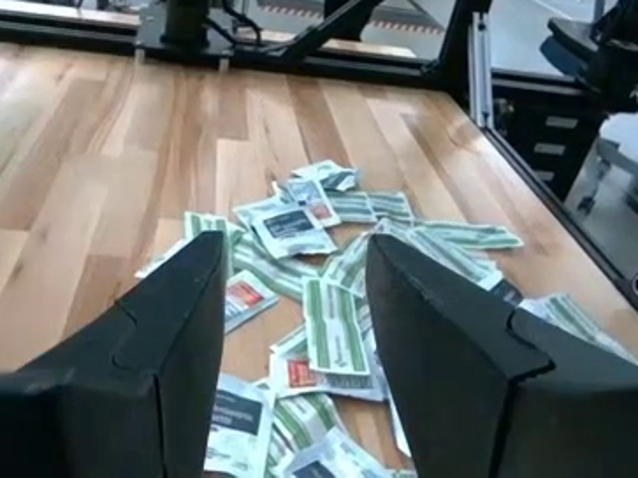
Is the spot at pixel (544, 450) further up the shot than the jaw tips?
No.
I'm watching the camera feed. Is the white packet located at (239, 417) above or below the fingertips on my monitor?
In the picture, the white packet located at (239, 417) is below the fingertips.
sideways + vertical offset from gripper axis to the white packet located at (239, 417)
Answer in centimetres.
It's 1.8cm left and 16.9cm down.
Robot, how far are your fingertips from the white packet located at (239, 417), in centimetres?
22.0cm in a straight line.
